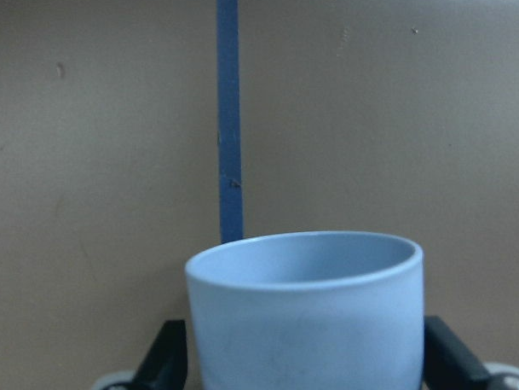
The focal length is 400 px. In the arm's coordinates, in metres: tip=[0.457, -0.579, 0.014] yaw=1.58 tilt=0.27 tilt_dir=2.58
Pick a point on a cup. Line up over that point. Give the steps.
Cup: pixel (301, 311)
Spot straight below the gripper: (299, 329)
Offset right in the picture ≈ -0.010 m
Offset up in the picture ≈ 0.016 m
Picture right, in the arm's axes = (cos(yaw), sin(yaw)) = (cos(1.58), sin(1.58)) = (-0.009, 1.000)
Picture up, in the arm's axes = (-sin(yaw), cos(yaw)) = (-1.000, -0.009)
Move = offset right × picture right + offset up × picture up = -0.010 × (-0.009, 1.000) + 0.016 × (-1.000, -0.009) = (-0.016, -0.010) m
Target = tip + move = (0.457, -0.579) + (-0.016, -0.010) = (0.441, -0.589) m
Length of the move = √((-0.016)² + (-0.010)²) = 0.019 m
Already lined up (within 0.02 m)? 0.019 < 0.02, so yes
